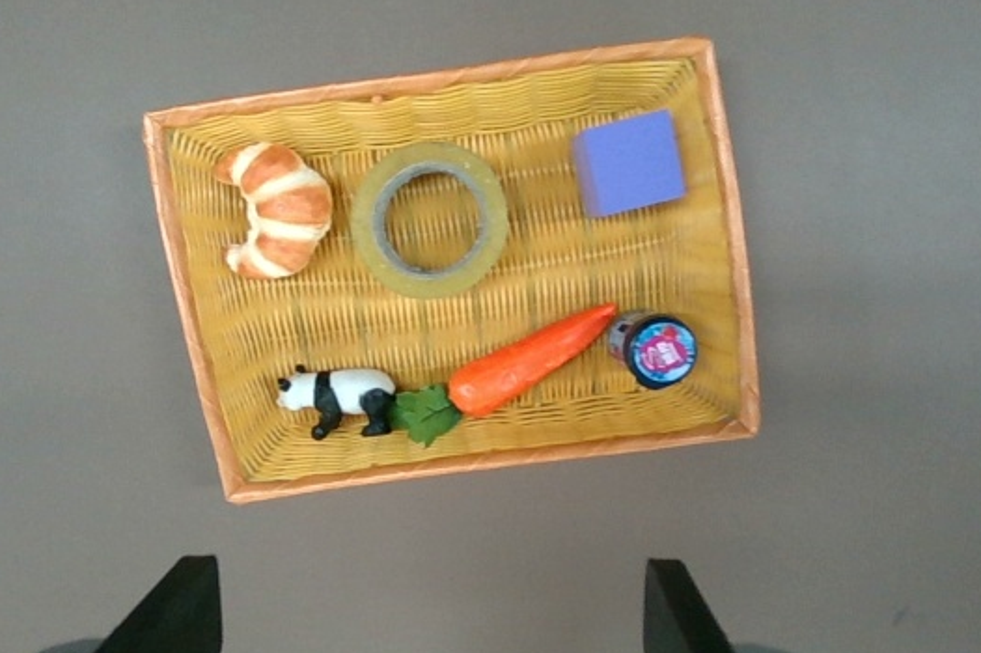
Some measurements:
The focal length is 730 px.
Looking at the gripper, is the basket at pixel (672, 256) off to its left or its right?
Should be right.

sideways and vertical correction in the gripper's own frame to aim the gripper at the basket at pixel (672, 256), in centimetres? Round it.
To line the gripper up with the basket at pixel (672, 256) in its own frame, it should move 16 centimetres right and 8 centimetres up.

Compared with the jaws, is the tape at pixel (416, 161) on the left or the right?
Looks like left.

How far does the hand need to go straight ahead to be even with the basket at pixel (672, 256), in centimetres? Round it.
About 40 centimetres.

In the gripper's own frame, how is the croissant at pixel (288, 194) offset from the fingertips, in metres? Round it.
The gripper should go 0.12 metres left, 0.13 metres up and 0.36 metres forward.

